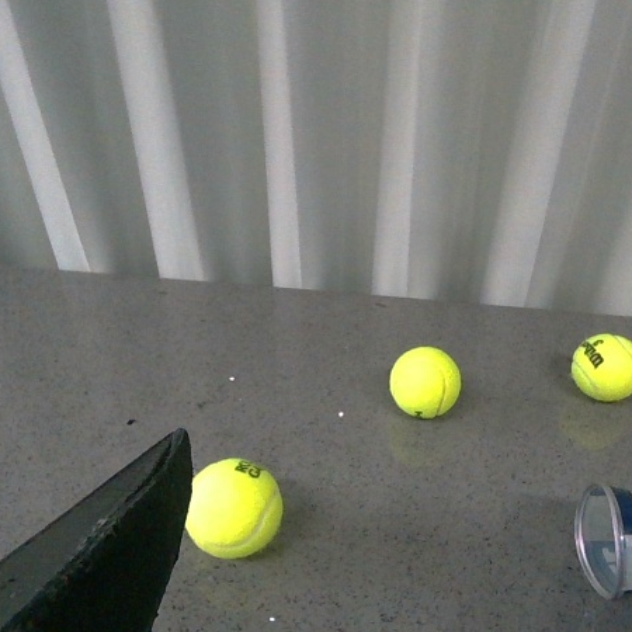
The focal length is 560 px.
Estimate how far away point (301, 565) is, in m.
0.390
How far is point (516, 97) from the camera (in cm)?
60.9
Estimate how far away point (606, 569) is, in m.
0.398
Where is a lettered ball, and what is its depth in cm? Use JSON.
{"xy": [607, 363], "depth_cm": 53.9}
